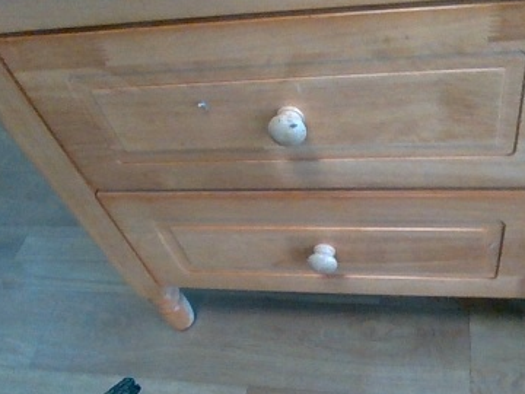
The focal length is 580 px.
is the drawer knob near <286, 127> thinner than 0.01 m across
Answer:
No
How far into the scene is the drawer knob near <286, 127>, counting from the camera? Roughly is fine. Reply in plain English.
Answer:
Relative to the camera, the drawer knob near <286, 127> sits at a depth of 0.37 m.
